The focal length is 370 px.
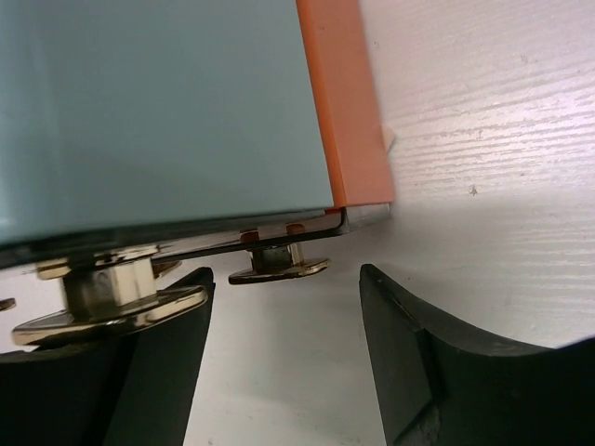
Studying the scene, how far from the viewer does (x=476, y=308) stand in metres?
0.146

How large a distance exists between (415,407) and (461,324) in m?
0.021

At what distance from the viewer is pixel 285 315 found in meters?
0.187

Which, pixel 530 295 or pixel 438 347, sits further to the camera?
pixel 530 295

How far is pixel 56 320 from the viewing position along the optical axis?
0.069 m

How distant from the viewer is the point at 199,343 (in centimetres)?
12.6

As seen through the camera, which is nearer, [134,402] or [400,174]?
[134,402]

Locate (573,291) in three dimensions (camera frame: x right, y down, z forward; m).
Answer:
(0.099, 0.024, 0.131)

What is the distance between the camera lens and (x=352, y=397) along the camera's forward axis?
17.4 centimetres

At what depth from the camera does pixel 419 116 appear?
0.150 metres

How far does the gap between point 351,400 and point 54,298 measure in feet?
0.792

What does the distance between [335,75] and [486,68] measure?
67mm

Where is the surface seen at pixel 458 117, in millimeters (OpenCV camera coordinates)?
(63, -43, 144)

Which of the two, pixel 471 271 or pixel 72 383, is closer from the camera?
pixel 72 383

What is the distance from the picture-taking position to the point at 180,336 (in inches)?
4.18

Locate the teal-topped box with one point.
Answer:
(159, 102)

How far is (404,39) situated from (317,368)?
15.5 cm

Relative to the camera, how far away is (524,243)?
5.38 inches
